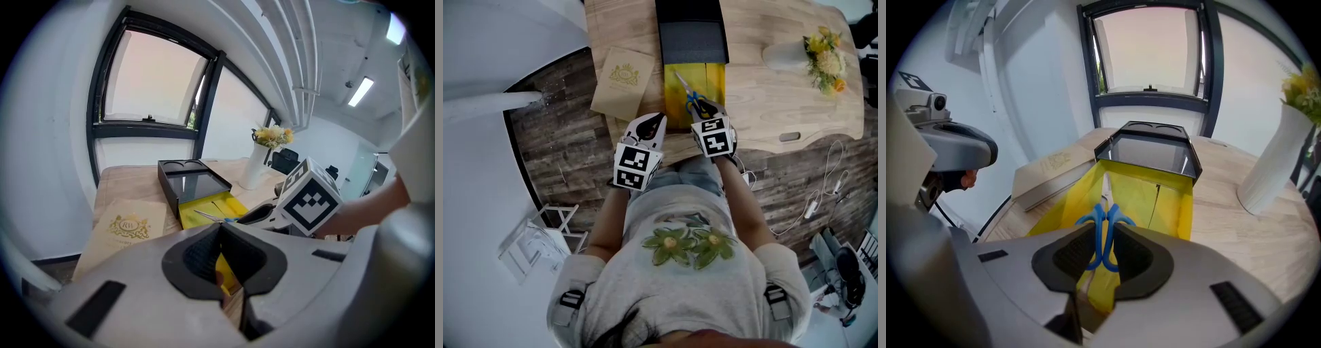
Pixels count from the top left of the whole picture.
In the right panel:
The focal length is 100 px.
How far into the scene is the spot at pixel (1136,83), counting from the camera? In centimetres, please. 70.8 cm
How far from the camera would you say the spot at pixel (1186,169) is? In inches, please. 6.3 in
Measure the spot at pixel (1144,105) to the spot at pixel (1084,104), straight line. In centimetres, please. 44.7 cm
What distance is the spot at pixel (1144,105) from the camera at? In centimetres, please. 65.7 cm
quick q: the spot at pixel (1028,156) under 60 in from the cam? yes
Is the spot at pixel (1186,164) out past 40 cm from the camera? no
